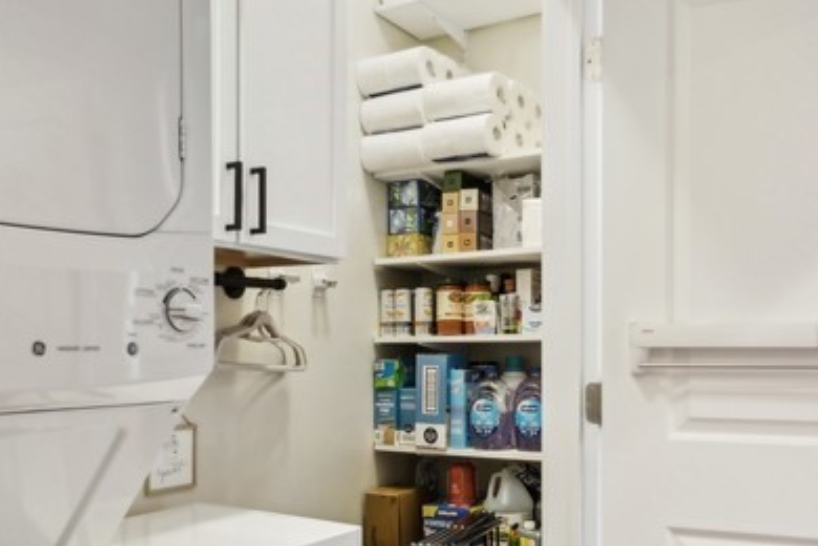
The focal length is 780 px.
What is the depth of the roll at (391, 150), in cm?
259.8
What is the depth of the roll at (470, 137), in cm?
243.9
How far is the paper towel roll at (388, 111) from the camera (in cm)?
259.8
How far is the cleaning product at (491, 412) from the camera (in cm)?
249.8
